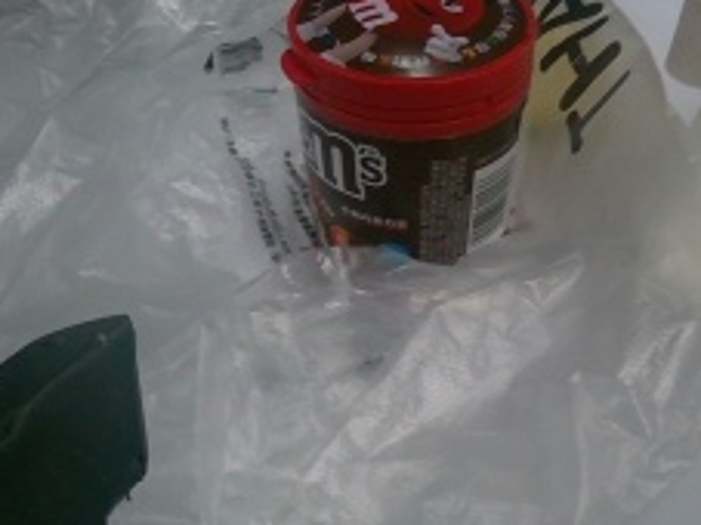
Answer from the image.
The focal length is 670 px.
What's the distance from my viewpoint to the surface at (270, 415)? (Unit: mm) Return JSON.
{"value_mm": 149}
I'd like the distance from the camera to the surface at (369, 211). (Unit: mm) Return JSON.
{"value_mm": 185}
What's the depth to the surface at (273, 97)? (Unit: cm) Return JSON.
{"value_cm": 26.1}
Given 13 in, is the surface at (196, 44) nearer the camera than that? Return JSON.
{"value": true}
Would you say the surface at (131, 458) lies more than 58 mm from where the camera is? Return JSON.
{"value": true}
